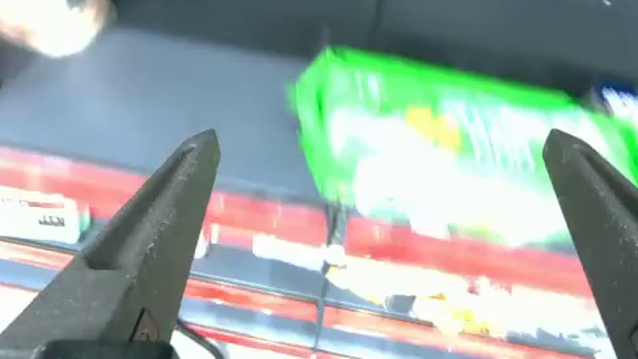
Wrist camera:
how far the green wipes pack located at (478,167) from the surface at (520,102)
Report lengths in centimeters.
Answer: That's roughly 5.3cm.
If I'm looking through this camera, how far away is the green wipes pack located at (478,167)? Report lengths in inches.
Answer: About 9.0in from the camera.
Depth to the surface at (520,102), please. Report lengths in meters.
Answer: Roughly 0.246m.
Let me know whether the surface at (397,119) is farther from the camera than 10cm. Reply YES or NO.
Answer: YES
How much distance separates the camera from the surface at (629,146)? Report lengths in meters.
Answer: It's roughly 0.231m from the lens.
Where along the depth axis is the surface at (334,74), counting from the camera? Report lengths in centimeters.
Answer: The surface at (334,74) sits about 24.5cm away.
